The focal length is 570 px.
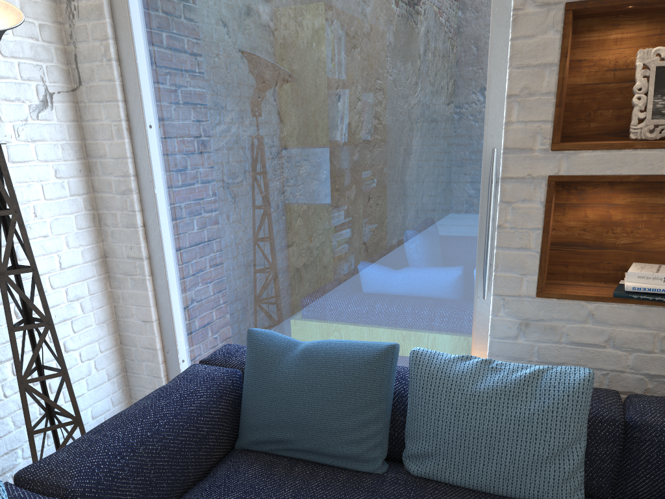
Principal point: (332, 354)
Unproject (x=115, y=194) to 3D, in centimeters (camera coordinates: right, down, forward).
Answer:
(-96, -71, 252)

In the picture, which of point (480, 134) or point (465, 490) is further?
point (480, 134)

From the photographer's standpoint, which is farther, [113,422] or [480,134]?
[480,134]

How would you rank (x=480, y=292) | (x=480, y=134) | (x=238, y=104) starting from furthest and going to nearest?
(x=238, y=104) → (x=480, y=292) → (x=480, y=134)

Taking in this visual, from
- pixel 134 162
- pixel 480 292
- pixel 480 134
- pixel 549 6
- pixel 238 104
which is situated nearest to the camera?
pixel 549 6

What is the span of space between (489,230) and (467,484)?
0.86 m

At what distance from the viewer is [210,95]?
2289 mm

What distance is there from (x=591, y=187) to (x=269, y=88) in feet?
4.06

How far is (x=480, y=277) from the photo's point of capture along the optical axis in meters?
2.06

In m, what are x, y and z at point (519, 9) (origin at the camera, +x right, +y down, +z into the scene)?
(0.51, -0.95, 1.56)

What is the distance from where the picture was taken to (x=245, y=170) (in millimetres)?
2344

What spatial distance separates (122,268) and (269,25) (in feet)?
4.07

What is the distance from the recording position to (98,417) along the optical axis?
2.76 m

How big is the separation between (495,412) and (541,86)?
0.93 metres

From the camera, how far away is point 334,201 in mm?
2241

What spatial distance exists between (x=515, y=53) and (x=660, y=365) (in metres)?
1.02

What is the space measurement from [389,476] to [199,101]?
5.53 feet

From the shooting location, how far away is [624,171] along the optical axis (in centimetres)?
159

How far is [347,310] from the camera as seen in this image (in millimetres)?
2388

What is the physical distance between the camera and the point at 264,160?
2.30 m

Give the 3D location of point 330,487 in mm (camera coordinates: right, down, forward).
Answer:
(-7, 394, 1684)

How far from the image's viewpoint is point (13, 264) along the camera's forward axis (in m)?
1.91

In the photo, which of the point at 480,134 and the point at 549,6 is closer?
the point at 549,6
